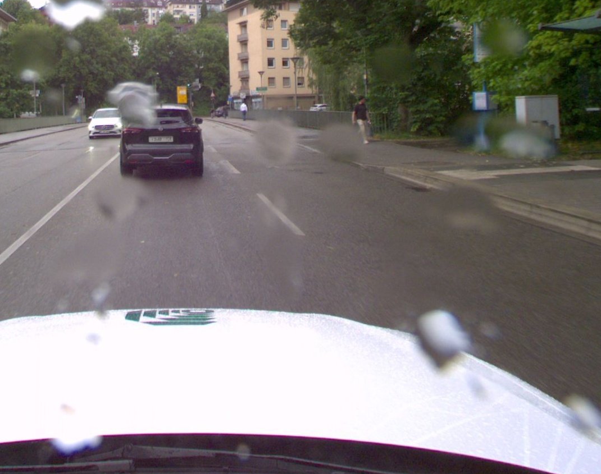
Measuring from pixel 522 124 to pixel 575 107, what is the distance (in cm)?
161

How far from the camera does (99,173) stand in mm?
12040

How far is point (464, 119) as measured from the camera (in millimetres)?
23829

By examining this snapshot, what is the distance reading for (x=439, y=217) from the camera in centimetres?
794

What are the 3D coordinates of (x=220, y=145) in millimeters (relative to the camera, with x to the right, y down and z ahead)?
(-3082, -3389, 20894)

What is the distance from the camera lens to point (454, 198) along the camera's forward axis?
9563mm

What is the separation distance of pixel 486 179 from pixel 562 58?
5999mm

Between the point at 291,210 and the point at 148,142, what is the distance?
156 inches

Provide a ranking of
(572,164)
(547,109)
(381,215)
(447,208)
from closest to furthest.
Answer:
1. (381,215)
2. (447,208)
3. (572,164)
4. (547,109)

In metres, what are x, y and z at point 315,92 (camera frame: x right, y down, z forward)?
(1.88, -18.05, 70.21)

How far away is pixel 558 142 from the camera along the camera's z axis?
45.0 ft

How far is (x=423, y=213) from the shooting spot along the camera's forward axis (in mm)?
8151

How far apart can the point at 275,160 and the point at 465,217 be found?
7.88 meters

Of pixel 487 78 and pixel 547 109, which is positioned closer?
pixel 547 109

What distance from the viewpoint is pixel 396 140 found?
67.5 feet

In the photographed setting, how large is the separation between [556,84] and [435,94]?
741 cm

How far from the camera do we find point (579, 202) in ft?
27.1

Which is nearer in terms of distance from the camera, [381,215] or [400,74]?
[381,215]

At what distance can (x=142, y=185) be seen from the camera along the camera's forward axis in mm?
10290

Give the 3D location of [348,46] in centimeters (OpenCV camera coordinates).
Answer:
(240, -931, 2731)

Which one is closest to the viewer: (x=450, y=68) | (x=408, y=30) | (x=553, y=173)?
(x=553, y=173)

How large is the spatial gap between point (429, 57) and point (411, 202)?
48.0 ft

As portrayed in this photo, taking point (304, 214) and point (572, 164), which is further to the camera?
point (572, 164)
